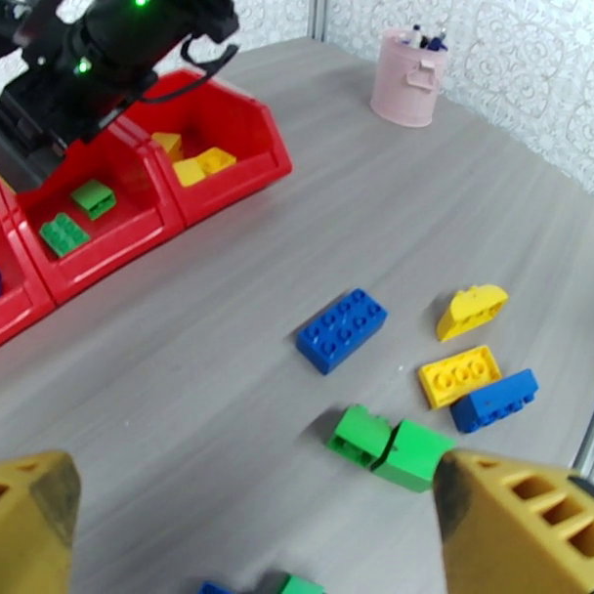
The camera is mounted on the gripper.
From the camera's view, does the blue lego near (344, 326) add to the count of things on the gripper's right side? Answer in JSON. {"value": "yes"}
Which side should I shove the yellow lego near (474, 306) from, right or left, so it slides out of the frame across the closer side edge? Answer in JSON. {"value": "left"}
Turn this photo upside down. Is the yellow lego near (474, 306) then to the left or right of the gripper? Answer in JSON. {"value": "left"}
